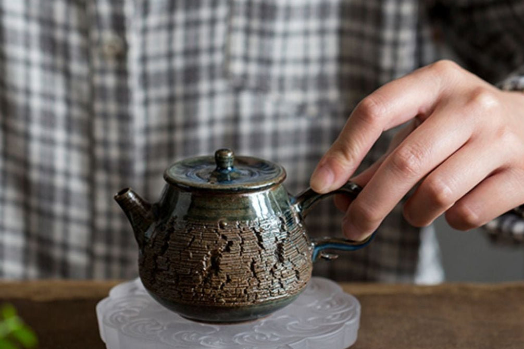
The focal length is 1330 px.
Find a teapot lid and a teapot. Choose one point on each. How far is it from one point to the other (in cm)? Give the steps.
Teapot lid: pixel (225, 172), depth: about 63.8 cm
Teapot: pixel (228, 238), depth: about 62.8 cm
Offset in the image plane: about 3.2 cm
Depth offset = 63.8 - 62.8 = 1.0 cm
Total distance = sqrt(offset in the image plane^2 + depth offset^2) = sqrt(3.2^2 + 1.0^2) = 3.4 cm
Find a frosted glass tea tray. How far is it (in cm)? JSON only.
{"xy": [227, 343], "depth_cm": 64.3}
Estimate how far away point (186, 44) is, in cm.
92.8
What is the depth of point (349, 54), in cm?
95.9
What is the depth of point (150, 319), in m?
0.675
